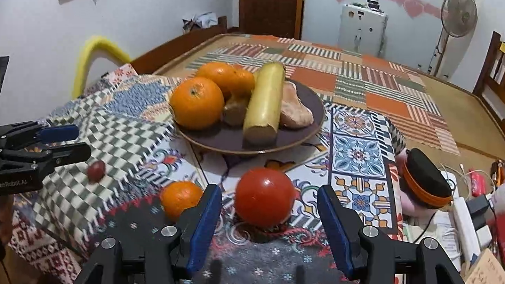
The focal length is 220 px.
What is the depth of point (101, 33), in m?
0.945
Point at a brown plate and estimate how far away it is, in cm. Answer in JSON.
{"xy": [222, 138], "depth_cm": 24.0}
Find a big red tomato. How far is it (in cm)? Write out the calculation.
Location: (265, 193)
Endpoints: (236, 187), (291, 207)
Size in pixels = √((291 − 236)² + (207 − 187)²) = 59 px
Physical size ≈ 4.5 cm
Depth = focal length × physical size ÷ size in pixels = 220 × 4.5 ÷ 59 = 16.8 cm
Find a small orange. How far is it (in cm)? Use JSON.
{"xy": [178, 196], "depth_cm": 15.3}
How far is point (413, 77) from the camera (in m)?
0.972
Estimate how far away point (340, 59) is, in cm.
104.0
